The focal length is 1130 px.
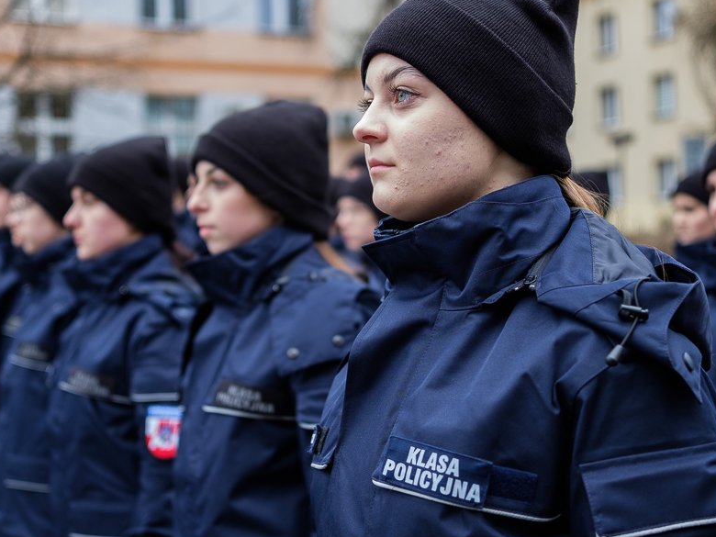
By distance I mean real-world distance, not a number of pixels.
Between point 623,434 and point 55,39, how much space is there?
13.4m

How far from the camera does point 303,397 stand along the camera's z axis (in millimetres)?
2845

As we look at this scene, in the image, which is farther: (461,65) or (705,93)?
(705,93)

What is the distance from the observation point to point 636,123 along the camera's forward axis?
41224 mm

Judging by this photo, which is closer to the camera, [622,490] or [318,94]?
[622,490]

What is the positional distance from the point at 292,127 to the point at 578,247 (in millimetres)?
1777

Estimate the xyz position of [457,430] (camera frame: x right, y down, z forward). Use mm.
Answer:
(155, 254, 1762)

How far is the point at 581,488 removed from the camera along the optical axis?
65.7 inches

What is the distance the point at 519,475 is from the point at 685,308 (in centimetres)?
37

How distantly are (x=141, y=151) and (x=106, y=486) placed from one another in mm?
1310

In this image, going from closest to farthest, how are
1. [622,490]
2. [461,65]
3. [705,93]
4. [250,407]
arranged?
[622,490], [461,65], [250,407], [705,93]

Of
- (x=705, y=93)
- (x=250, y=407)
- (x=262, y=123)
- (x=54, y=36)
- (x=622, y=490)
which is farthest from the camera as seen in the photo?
(x=54, y=36)

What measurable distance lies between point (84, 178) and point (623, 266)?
2.87 metres

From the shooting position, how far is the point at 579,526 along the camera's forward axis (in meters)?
1.67

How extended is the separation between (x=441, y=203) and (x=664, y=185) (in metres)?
40.1

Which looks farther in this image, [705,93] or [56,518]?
[705,93]

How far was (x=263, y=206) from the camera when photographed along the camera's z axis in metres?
3.43

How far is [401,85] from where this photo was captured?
2.04m

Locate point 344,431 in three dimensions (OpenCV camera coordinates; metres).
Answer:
(-0.02, 0.29, 2.02)

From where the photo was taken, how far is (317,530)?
2.19 m

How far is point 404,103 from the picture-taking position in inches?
80.4

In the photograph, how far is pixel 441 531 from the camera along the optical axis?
1.75m

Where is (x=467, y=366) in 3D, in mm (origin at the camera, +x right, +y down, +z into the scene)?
(179, 160, 1842)
